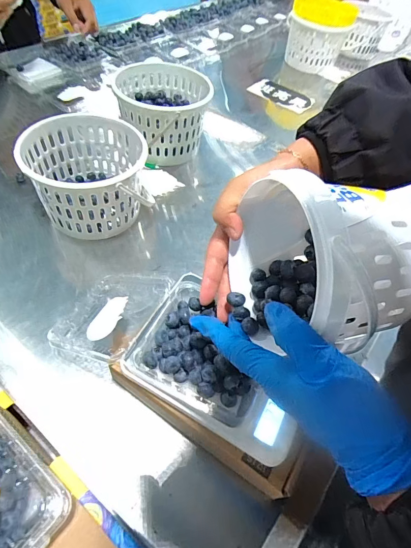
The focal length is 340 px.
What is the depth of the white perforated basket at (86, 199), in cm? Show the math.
Opposite edges: (13, 155), (148, 155)
True size ≈ 20.6 cm
Apparent size = 148 - 13 = 135 px
Depth = focal length * true size / apparent size = 340 * 20.6 / 135 = 51.9 cm
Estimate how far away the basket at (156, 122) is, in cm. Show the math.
Opposite edges: (161, 62), (161, 167)
True size ≈ 20.0 cm
Apparent size = 167 - 62 = 105 px
Depth = focal length * true size / apparent size = 340 * 20.0 / 105 = 64.8 cm
